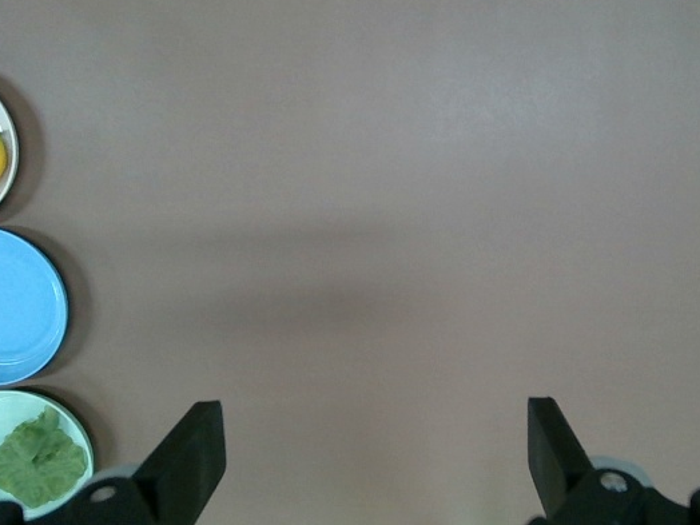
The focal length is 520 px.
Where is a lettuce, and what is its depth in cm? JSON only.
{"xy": [36, 465], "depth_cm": 63.5}
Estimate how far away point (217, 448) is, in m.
0.146
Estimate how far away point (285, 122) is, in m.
0.618
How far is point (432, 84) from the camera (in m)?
0.613
